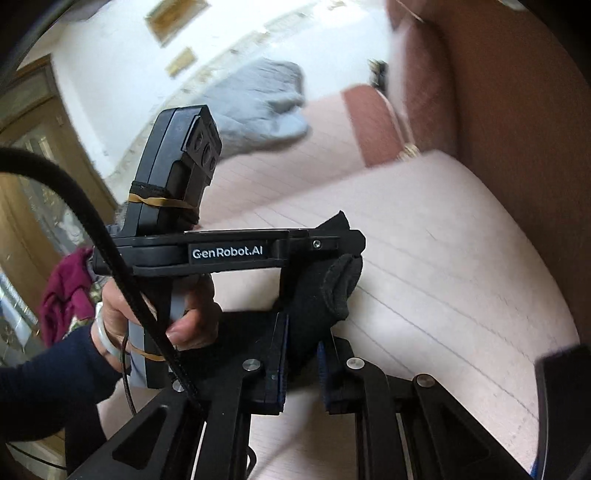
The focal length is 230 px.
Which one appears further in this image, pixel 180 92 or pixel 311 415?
pixel 180 92

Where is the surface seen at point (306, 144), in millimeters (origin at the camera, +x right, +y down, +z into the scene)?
(27, -305, 544)

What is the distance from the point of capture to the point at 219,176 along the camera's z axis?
691 mm

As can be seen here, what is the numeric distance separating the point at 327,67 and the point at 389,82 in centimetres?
28.0

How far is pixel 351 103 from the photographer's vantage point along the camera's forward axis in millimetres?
486

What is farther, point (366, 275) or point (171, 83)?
point (171, 83)

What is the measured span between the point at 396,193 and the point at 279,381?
375mm

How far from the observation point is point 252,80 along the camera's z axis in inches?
21.33

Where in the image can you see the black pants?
[325,292]

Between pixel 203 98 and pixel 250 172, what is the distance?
393mm

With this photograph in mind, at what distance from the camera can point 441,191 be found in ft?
1.010

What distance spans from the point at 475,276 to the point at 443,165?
0.322 metres

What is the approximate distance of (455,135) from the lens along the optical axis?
0.379 metres

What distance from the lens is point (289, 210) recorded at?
1.675ft

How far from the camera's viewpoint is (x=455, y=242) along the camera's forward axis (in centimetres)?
22.2

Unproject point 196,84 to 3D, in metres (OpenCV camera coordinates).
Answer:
(-0.437, -0.772, 0.702)

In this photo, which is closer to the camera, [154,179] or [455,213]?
[154,179]

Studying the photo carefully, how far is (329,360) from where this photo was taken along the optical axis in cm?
8.6
